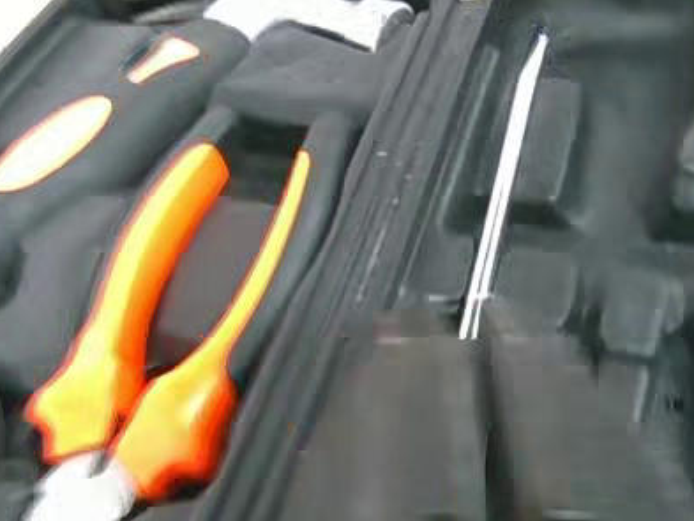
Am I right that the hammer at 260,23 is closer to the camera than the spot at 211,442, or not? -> No
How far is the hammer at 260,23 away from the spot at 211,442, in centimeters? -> Best guess: 13.3 cm.
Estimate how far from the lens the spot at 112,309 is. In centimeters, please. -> The camera is 16.0 cm from the spot at 112,309.
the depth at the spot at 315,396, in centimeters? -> Around 13.5 cm.
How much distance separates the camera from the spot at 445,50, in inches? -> Estimated at 7.4 in.
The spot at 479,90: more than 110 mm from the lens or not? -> Yes
